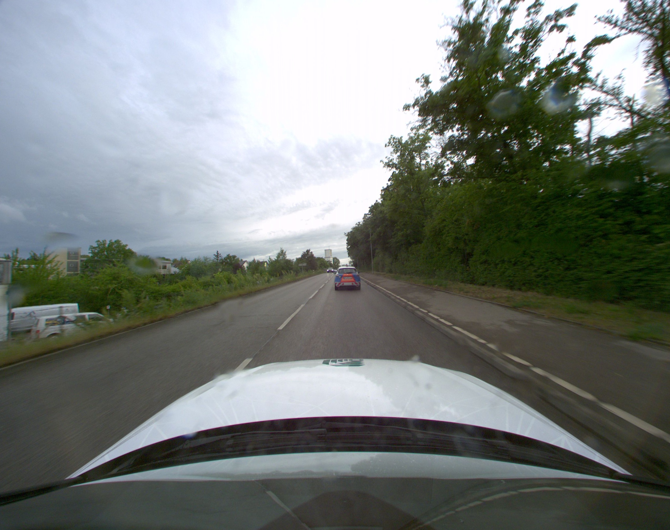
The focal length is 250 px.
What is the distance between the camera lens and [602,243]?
636cm

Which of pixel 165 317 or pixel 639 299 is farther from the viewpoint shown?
pixel 165 317

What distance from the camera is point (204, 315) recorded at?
8588 mm

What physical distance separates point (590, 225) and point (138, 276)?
43.4 meters

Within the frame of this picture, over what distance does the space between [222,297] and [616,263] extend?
13.4m

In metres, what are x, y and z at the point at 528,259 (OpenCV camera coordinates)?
(6.50, -0.13, 8.63)

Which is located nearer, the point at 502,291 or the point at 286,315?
the point at 286,315

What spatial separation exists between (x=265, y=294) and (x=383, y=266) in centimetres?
2662

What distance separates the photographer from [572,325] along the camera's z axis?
16.0 feet

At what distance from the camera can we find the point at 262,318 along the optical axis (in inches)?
298

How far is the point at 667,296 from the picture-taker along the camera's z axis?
5122mm

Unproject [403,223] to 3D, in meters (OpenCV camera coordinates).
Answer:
(6.49, -4.07, 25.62)

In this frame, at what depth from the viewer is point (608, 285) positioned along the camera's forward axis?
245 inches

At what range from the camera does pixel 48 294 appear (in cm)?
3172

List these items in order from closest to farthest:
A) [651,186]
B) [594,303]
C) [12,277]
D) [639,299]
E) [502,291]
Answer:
1. [639,299]
2. [594,303]
3. [651,186]
4. [502,291]
5. [12,277]

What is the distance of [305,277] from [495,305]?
31.7 metres

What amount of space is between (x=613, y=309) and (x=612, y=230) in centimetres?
215

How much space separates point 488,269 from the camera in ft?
37.2

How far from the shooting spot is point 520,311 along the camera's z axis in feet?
21.0

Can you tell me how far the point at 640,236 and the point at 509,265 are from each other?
12.0ft

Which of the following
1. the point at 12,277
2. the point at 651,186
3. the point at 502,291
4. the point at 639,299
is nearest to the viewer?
the point at 639,299

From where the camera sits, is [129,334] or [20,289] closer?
[129,334]

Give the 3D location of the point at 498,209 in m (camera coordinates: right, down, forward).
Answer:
(7.08, -2.37, 11.17)
